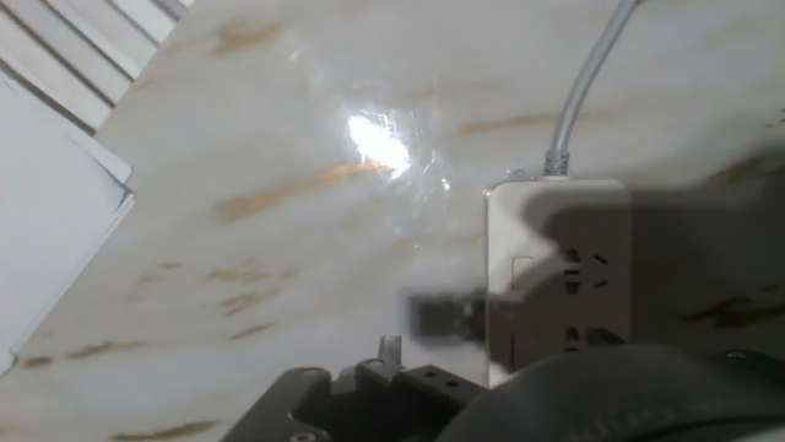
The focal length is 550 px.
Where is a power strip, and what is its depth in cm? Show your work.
Position in the image: (559, 219)
Opposite edges: (488, 281), (629, 281)
Apparent span = 629 − 488 = 141 px
Actual span ≈ 7.4 cm
Distance from the camera = focal length × actual span / apparent span = 550 × 7.4 / 141 = 28.9 cm
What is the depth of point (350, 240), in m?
0.33
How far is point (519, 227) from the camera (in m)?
0.30
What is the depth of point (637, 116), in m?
0.31
